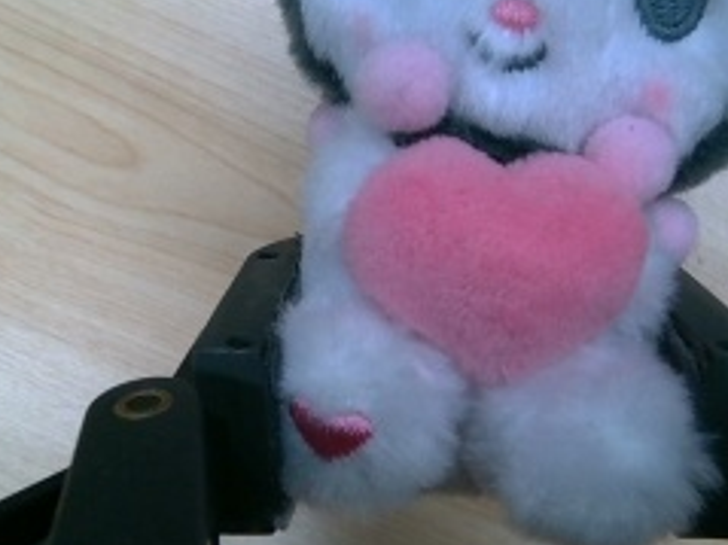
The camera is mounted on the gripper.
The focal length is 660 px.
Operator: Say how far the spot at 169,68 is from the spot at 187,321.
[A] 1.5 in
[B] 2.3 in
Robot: B
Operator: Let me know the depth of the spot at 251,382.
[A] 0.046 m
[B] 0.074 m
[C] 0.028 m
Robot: B
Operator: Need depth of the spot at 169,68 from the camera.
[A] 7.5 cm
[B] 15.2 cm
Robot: B
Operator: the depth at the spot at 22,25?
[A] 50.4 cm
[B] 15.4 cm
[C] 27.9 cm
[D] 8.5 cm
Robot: B
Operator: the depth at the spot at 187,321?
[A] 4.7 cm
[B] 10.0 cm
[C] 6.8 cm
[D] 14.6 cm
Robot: D
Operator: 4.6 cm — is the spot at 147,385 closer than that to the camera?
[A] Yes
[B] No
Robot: B
